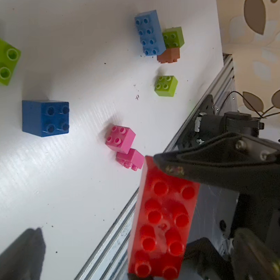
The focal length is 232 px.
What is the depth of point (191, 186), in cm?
14.1
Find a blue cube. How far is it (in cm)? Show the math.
Location: (45, 118)
Edge pixels: (22, 118), (69, 118)
Apparent span = 69 - 22 = 47 px
Actual span: about 4.8 cm
Distance from the camera = focal length * actual span / apparent span = 232 * 4.8 / 47 = 23.7 cm
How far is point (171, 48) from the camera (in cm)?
42.1
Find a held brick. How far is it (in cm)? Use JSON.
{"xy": [163, 222], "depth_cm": 13.9}
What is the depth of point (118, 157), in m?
0.360
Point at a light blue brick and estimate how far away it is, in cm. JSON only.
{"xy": [149, 32], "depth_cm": 37.0}
